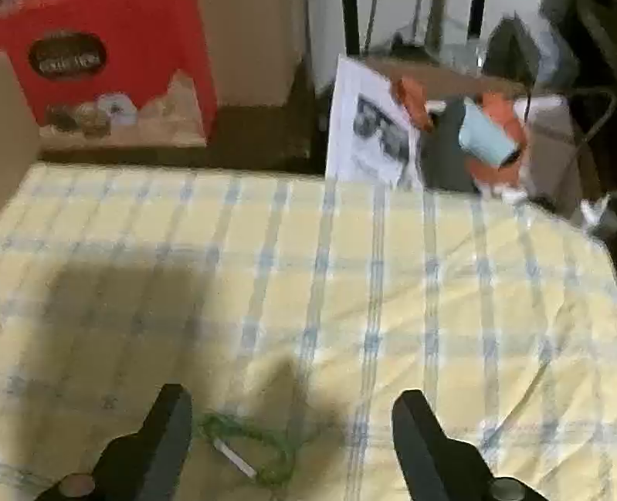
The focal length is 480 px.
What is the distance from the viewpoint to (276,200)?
0.281 metres

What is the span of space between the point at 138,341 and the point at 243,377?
0.190ft

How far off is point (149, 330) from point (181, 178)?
111mm

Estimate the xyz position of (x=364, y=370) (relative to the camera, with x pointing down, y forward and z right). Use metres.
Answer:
(0.054, 0.209, 0.025)

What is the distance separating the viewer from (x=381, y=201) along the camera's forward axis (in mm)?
277

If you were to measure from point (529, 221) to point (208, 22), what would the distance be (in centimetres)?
47.5

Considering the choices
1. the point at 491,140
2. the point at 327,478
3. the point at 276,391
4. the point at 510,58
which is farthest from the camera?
the point at 510,58

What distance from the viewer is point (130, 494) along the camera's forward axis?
7.2 centimetres

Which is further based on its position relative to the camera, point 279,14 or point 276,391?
point 279,14

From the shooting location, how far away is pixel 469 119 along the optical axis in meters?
0.557

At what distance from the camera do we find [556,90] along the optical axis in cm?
65.7

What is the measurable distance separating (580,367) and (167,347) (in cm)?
20.3

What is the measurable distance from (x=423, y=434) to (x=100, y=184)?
275 millimetres

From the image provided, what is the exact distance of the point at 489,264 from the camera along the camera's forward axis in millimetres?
245

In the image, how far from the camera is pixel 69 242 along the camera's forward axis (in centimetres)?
26.6

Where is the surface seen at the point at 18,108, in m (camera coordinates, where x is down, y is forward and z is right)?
(-0.105, 0.286, -0.207)

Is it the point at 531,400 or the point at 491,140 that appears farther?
the point at 491,140

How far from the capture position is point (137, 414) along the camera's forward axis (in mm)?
196

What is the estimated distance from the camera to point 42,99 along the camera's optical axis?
21.51 inches

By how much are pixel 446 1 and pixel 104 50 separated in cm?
69.0

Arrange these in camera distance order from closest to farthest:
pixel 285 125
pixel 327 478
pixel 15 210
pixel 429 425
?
pixel 429 425, pixel 327 478, pixel 15 210, pixel 285 125

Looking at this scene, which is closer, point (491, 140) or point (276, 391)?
point (276, 391)

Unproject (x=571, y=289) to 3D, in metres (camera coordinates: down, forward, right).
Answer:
(0.020, 0.232, 0.144)
